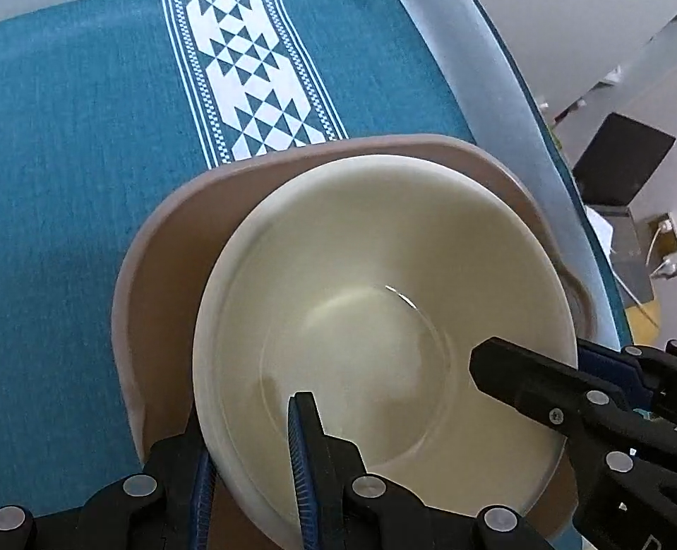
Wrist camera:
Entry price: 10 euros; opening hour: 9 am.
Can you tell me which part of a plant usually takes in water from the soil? The roots usually take in water from the soil.
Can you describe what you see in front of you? I see black gripper fingers around an empty cream bowl over a brownish tray or basin, on a teal tablecloth with a white geometric-patterned band.
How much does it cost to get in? Entry costs 10 euros.
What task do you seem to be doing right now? Gripping a bowl by its rim
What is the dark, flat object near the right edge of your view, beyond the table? It looks like an open laptop
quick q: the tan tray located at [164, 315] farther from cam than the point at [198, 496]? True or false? True.
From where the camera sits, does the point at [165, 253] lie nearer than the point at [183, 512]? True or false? False.
